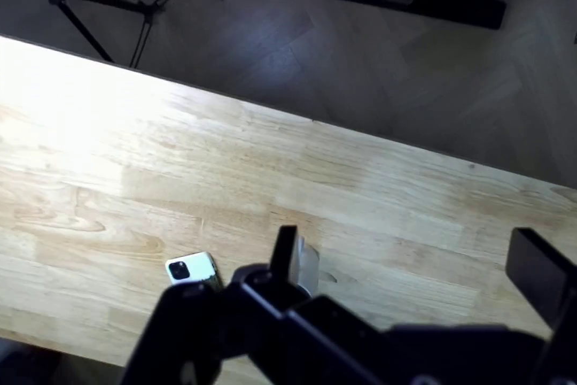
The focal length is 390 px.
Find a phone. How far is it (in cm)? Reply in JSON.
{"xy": [196, 267], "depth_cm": 61.6}
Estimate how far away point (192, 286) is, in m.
0.107
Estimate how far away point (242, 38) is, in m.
1.193
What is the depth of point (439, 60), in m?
1.171
